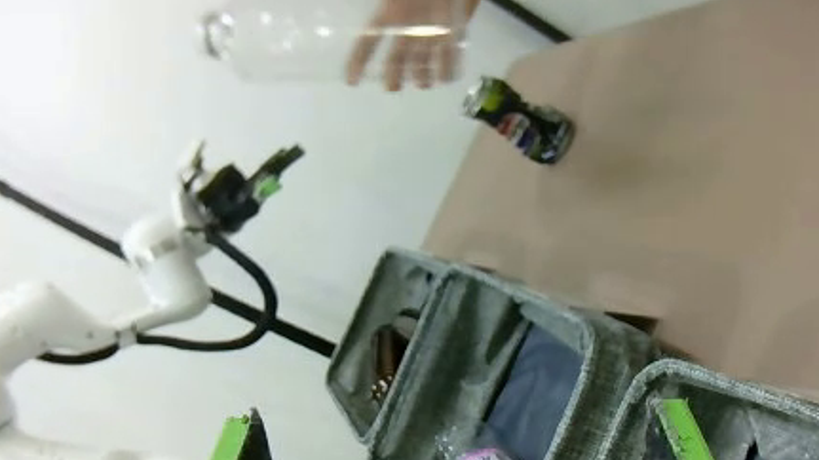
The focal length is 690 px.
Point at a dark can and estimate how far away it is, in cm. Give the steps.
Location: (521, 124)
Opposite edges: (476, 90), (566, 150)
Size in the image = √((566 − 476)² + (150 − 90)²) = 108 px
Real size ≈ 12.9 cm
Distance = focal length × real size ÷ size in the image = 690 × 12.9 ÷ 108 = 82.4 cm
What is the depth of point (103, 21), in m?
1.477
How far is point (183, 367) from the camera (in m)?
1.533
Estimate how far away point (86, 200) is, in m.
1.455
